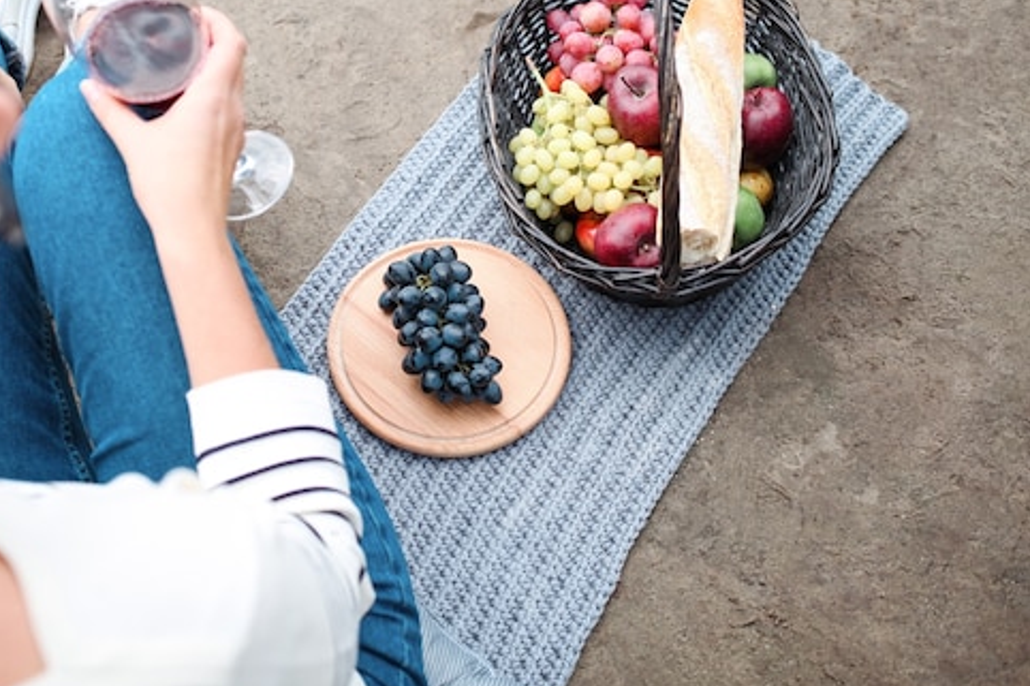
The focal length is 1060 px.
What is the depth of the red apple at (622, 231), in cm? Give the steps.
Endpoints: (593, 248), (659, 248)
Physical size ≈ 8.1 cm
Apparent size = 659 − 593 = 66 px
Distance = focal length × physical size ÷ apparent size = 1060 × 8.1 ÷ 66 = 130.1 cm
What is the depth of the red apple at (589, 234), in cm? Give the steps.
Endpoints: (595, 213), (583, 253)
Physical size ≈ 5.3 cm
Apparent size = √((595 − 583)² + (253 − 213)²) = 42 px
Distance = focal length × physical size ÷ apparent size = 1060 × 5.3 ÷ 42 = 133.8 cm
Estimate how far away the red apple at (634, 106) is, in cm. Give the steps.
Endpoints: (634, 64), (638, 146)
Physical size ≈ 10.6 cm
Apparent size = √((638 − 634)² + (146 − 64)²) = 82 px
Distance = focal length × physical size ÷ apparent size = 1060 × 10.6 ÷ 82 = 137.0 cm
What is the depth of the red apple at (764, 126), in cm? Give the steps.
Endpoints: (767, 86), (767, 167)
Physical size ≈ 10.2 cm
Apparent size = 167 − 86 = 81 px
Distance = focal length × physical size ÷ apparent size = 1060 × 10.2 ÷ 81 = 133.5 cm
